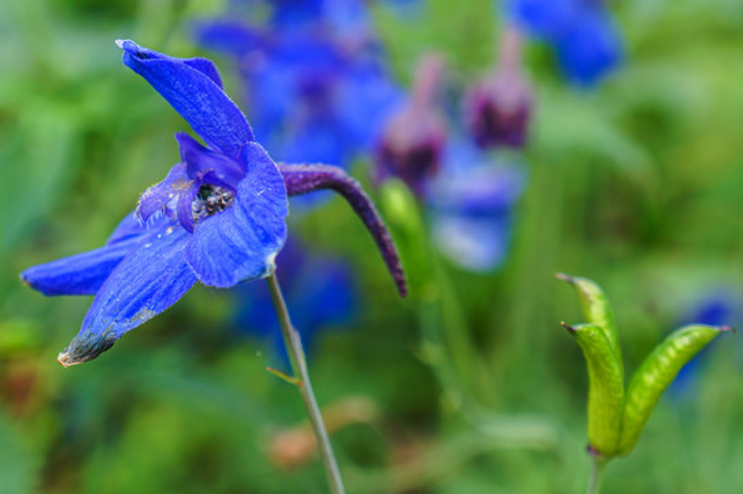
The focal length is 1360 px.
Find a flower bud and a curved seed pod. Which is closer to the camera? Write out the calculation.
Flower bud: at (414, 133), depth ≈ 23.5 cm
Curved seed pod: at (601, 389), depth ≈ 13.8 cm
Depths: 13.8 < 23.5
Closer: curved seed pod
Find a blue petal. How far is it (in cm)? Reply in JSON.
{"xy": [243, 228], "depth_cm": 12.7}
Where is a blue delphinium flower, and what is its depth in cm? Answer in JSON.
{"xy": [193, 216], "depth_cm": 13.8}
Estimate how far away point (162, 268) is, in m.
0.129
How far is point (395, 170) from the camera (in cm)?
23.5
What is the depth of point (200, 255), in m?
0.126
